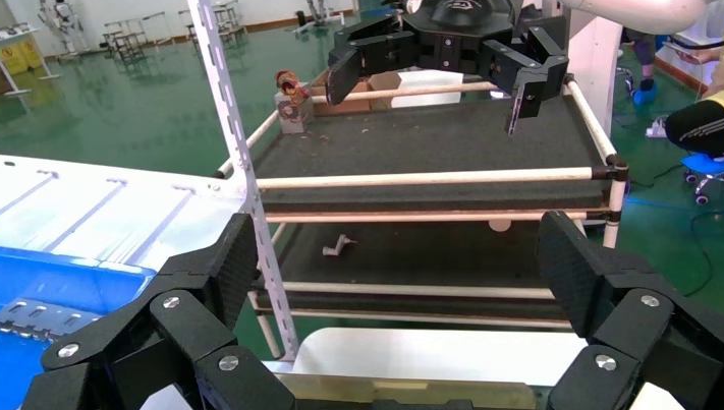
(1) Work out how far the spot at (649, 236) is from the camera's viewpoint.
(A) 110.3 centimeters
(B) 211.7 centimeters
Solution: B
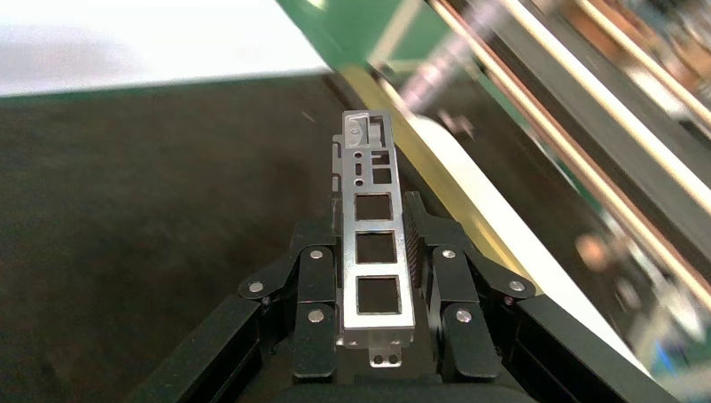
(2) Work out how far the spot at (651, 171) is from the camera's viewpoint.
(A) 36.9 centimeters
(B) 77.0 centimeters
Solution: B
